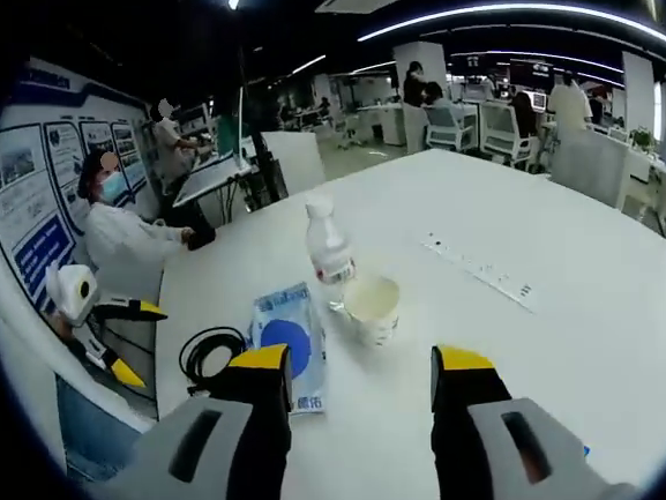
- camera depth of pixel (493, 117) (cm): 187.1
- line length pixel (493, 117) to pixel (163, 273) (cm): 292.0
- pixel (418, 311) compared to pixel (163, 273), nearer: pixel (418, 311)
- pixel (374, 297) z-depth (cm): 27.5
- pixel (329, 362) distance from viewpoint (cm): 30.0
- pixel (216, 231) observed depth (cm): 71.2
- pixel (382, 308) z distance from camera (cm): 25.7
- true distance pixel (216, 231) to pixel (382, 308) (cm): 63.5
